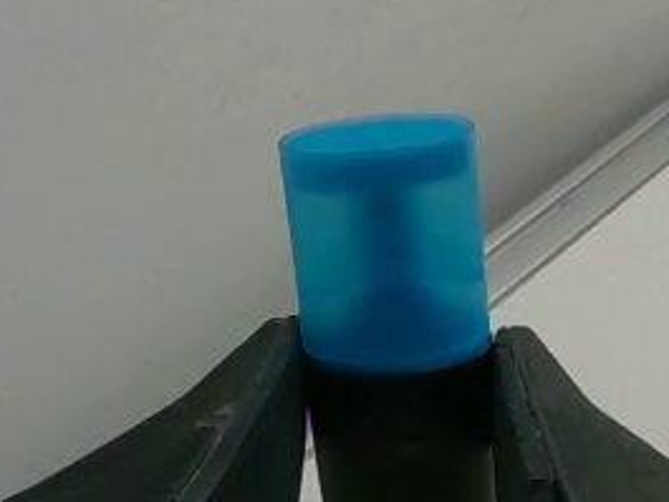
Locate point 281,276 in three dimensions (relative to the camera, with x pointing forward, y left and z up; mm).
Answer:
(514, 26, -13)

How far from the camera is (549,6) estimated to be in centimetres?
56.3

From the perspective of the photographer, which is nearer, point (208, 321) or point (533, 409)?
point (533, 409)

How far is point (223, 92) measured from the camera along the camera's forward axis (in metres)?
0.448

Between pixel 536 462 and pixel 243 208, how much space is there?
1.298 feet

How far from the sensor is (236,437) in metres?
0.104

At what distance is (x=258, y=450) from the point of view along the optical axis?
11.4cm

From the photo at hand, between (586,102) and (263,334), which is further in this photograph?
(586,102)

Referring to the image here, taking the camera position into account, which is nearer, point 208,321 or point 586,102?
point 208,321

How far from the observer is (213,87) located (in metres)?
0.444

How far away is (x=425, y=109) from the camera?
53.2 cm

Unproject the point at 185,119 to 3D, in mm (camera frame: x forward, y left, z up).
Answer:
(441, 64, 58)

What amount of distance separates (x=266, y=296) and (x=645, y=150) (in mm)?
263

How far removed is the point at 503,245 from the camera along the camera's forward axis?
56.8 cm

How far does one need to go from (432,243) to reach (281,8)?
0.344 meters

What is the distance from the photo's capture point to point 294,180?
127 mm

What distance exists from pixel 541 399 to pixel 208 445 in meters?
0.037

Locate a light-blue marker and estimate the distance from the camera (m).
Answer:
(384,238), 0.124 m
